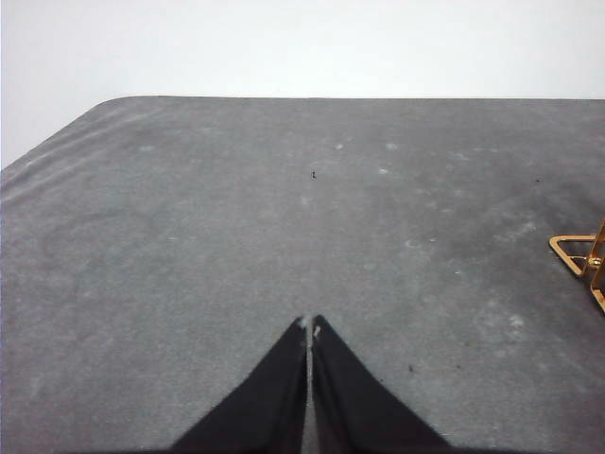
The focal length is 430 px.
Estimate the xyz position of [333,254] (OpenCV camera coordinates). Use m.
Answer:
(0.019, 0.022, 0.344)

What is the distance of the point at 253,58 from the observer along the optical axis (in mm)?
665

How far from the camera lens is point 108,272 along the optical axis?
329 millimetres

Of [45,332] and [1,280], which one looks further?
[1,280]

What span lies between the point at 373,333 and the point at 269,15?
0.529 m

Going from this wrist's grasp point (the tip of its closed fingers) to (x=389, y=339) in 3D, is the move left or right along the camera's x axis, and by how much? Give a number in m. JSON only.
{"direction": "right", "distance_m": 0.050}

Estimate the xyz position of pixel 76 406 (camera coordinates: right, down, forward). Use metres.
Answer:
(-0.127, 0.097, 0.234)

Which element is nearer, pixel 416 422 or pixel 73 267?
pixel 416 422

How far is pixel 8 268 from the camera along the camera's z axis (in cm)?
33.6

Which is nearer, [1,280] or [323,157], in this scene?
[1,280]

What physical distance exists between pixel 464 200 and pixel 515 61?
14.36 inches

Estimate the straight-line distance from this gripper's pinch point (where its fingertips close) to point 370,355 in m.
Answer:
0.149

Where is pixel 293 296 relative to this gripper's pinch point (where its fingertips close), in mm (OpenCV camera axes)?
(-12, 20, 182)

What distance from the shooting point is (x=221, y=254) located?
0.346 meters

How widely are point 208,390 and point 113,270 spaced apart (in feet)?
0.464

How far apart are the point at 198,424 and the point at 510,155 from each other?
51.1 centimetres

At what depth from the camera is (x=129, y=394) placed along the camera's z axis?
0.786 feet

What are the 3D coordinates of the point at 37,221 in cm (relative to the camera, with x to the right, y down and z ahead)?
(-24.7, -0.5, 39.2)

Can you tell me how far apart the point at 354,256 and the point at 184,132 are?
0.340 metres

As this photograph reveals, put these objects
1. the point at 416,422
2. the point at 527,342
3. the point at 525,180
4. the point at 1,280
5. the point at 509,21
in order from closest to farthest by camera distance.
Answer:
1. the point at 416,422
2. the point at 527,342
3. the point at 1,280
4. the point at 525,180
5. the point at 509,21

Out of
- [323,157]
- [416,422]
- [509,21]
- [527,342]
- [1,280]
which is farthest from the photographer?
[509,21]

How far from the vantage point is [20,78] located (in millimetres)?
693

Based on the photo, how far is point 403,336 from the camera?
0.273m

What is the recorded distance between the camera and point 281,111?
0.646 metres

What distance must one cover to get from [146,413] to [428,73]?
61.6 centimetres

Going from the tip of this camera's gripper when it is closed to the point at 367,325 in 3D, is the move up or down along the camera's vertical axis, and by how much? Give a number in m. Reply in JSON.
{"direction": "down", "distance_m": 0.035}

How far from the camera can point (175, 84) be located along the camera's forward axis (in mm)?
691
